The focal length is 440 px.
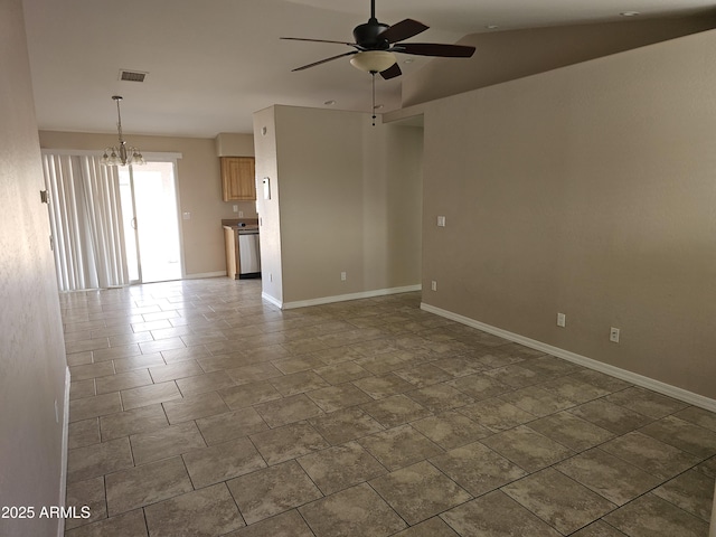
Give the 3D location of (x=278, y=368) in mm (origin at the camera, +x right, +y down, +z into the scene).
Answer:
(-716, 896, 3957)

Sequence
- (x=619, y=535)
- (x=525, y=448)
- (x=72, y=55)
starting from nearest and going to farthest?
(x=619, y=535)
(x=525, y=448)
(x=72, y=55)

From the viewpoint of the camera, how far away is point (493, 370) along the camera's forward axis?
382cm

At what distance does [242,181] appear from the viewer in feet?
28.5

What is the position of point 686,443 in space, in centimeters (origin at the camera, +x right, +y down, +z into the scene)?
(200, 106, 269)

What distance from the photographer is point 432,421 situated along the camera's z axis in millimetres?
2992

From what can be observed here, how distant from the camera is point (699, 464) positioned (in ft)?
8.12

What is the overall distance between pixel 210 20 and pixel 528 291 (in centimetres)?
378

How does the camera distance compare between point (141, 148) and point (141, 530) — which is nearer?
point (141, 530)

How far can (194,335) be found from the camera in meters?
4.98

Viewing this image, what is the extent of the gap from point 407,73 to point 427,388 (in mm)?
4352

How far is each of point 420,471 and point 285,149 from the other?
4.45 metres

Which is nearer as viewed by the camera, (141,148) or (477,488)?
(477,488)

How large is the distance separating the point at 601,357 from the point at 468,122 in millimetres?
2732

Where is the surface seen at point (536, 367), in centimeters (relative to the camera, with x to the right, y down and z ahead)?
(156, 87, 388)

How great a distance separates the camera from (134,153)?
6.84m

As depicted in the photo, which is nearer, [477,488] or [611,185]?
[477,488]

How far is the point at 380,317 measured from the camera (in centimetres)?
557

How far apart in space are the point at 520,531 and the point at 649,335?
2.16 metres

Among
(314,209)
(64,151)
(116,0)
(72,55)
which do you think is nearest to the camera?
(116,0)

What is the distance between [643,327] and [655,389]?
48 centimetres

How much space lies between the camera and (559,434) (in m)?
2.80

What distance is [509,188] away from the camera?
4.45 metres
